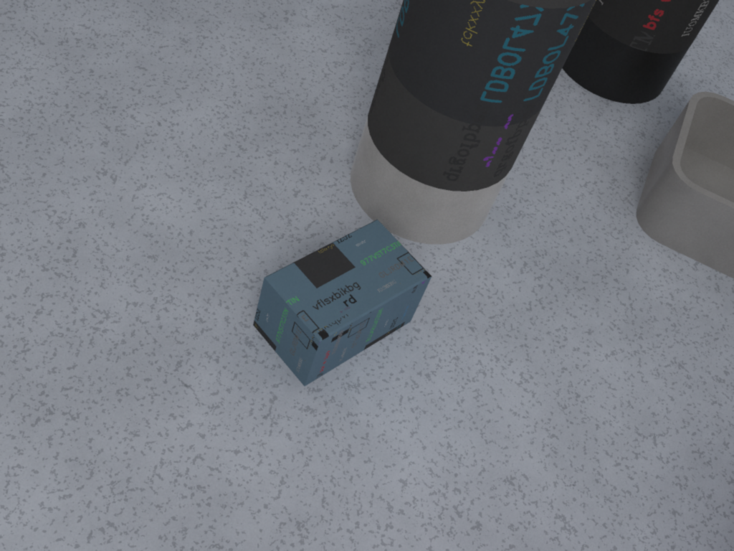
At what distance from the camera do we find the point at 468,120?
396 millimetres

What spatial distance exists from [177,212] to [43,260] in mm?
66

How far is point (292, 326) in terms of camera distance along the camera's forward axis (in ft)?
1.245

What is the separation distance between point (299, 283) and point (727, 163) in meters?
0.304

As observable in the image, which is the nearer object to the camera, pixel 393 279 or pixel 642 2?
pixel 393 279

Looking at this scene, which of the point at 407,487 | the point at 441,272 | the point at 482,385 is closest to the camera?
the point at 407,487

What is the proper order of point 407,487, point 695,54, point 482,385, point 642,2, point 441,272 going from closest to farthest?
1. point 407,487
2. point 482,385
3. point 441,272
4. point 642,2
5. point 695,54

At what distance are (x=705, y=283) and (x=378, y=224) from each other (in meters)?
0.195

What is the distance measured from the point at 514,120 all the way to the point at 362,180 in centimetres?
9.0

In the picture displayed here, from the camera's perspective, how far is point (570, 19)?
363mm

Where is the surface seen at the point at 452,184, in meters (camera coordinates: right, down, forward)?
(0.040, -0.042, 0.428)

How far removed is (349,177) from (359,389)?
12.7cm

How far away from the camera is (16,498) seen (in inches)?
13.33

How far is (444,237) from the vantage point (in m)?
0.459

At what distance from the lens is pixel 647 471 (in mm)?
410

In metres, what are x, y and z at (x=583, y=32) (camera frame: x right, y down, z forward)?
(0.131, -0.146, 0.554)

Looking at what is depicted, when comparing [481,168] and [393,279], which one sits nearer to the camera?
[393,279]

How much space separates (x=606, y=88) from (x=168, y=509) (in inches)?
14.58

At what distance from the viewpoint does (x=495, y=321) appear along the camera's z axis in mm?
442

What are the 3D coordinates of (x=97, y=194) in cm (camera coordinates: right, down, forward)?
(-12.7, -3.8, 43.3)

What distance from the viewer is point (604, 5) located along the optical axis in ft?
1.753

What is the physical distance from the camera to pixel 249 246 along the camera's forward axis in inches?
17.13
